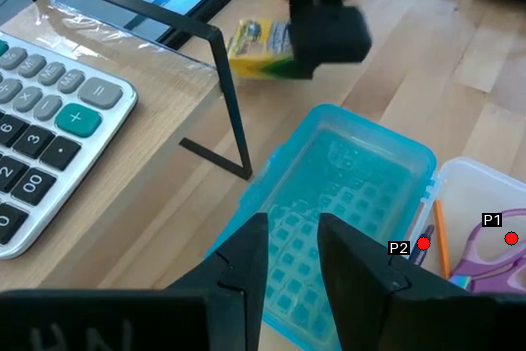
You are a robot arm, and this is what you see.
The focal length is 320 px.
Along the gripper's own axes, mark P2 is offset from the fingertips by 135 millimeters right, 99 millimeters down and 154 millimeters forward.
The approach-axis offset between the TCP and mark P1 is 153 millimeters.
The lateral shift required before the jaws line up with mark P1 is 214 millimeters right.
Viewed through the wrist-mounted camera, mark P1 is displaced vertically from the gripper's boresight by 94 millimeters down.
